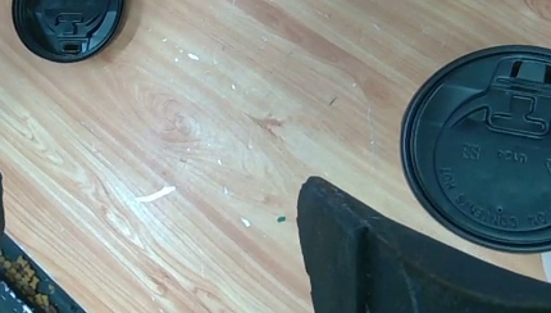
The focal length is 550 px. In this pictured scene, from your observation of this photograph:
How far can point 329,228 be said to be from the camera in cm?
12.0

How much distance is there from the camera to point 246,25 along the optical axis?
0.392 metres

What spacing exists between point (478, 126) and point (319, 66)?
0.148 meters

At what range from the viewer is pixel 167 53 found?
1.325ft

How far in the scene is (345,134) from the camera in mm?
382

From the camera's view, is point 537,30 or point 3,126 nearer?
point 537,30

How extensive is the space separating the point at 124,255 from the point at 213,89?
0.473 feet

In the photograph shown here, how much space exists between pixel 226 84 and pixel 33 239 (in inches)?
8.03

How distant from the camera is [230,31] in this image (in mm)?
395

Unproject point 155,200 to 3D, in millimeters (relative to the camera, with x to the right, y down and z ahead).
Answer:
(-91, 33, 408)

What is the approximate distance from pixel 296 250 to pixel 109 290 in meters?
0.149

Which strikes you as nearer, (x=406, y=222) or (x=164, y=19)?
(x=406, y=222)

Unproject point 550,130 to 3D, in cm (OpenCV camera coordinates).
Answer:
(11.0, -1.2, 24.9)

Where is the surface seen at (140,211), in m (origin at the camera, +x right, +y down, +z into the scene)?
(-0.103, 0.041, 0.411)

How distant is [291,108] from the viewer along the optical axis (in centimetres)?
38.8

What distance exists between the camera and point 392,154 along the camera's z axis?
14.85 inches

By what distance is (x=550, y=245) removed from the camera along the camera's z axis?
0.252 meters

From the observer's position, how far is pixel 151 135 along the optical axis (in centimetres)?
40.7

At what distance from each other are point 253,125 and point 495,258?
17.0 cm

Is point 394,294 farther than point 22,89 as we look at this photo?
No

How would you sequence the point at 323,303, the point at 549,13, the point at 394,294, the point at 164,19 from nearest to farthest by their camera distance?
the point at 394,294 → the point at 323,303 → the point at 549,13 → the point at 164,19

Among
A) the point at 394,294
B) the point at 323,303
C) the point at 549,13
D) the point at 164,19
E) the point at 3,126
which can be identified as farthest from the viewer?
the point at 3,126
